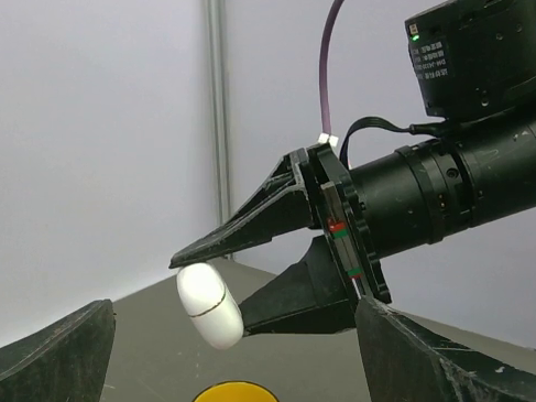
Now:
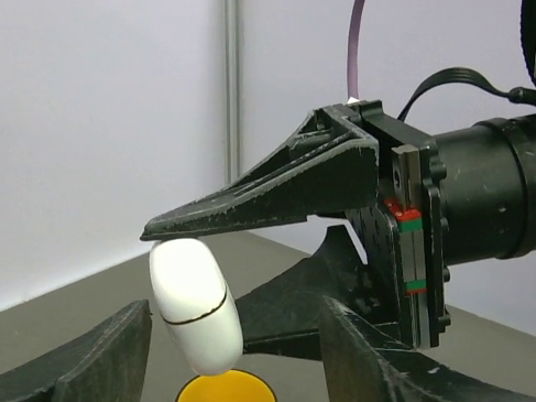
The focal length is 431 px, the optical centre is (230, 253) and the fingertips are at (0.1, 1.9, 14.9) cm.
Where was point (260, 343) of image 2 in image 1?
[258, 326]
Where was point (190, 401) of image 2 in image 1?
out of view
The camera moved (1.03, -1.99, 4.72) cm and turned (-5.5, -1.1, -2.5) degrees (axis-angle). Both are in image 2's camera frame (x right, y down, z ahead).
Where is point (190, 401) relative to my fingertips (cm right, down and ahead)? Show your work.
In image 1: out of view, so can't triangulate
Depth by eye ≈ 38.7 cm
Right of the camera = (x − centre x) × depth ÷ focal length = (190 − 230) × 38.7 ÷ 431 = -3.6 cm
Down from the camera = (y − centre y) × depth ÷ focal length = (401 − 253) × 38.7 ÷ 431 = 13.3 cm
From the fingertips = (right, down, depth) − fingertips = (-3.6, 13.3, 38.7) − (0.1, 1.9, 14.9) = (-3.7, 11.4, 23.8) cm
If I closed now, would that point be between the fingertips? no
